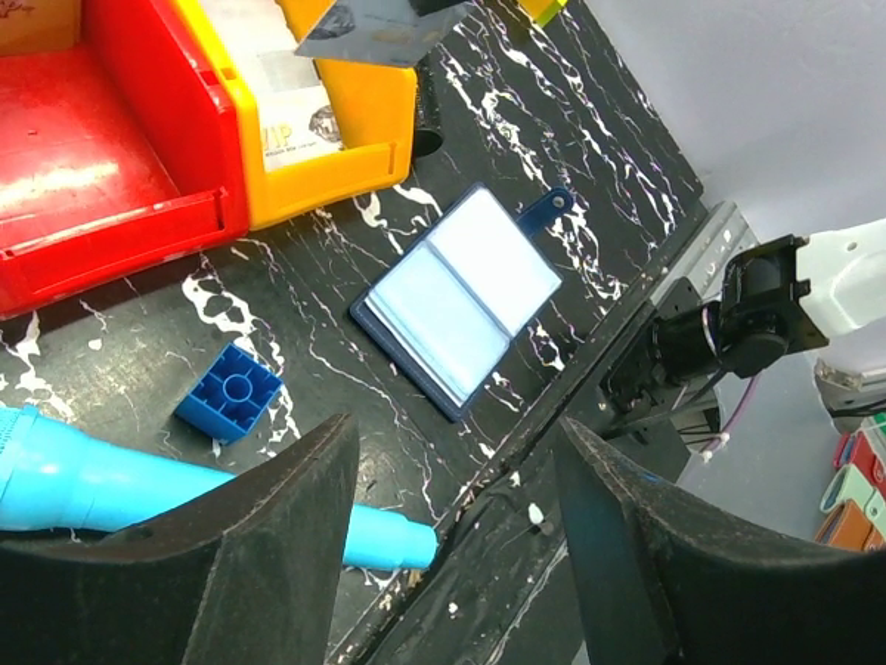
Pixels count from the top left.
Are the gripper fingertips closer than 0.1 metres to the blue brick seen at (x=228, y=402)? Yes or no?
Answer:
No.
